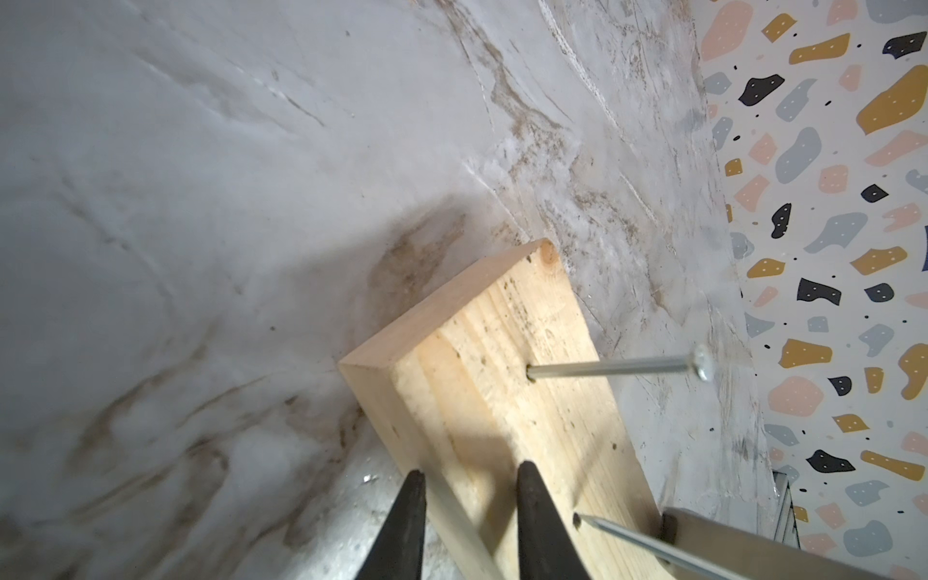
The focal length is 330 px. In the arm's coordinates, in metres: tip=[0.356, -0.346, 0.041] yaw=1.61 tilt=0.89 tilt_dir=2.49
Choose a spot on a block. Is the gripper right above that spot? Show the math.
Block: at (459, 413)
Going straight down, the gripper lands at: (458, 486)
Offset right in the picture ≈ -0.010 m
Offset up in the picture ≈ 0.021 m
Picture right, in the arm's axes = (cos(yaw), sin(yaw)) = (cos(1.61), sin(1.61)) = (-0.039, 0.999)
Picture up, in the arm's axes = (-sin(yaw), cos(yaw)) = (-0.999, -0.039)
Move = offset right * picture right + offset up * picture up = -0.010 * (-0.039, 0.999) + 0.021 * (-0.999, -0.039) = (-0.021, -0.011) m
New position = tip + move = (0.356, -0.346) + (-0.021, -0.011) = (0.335, -0.357) m
Length of the move = sqrt((-0.021)^2 + (-0.011)^2) = 0.024 m
Lined up (within 0.02 m)? 0.024 >= 0.02, so no
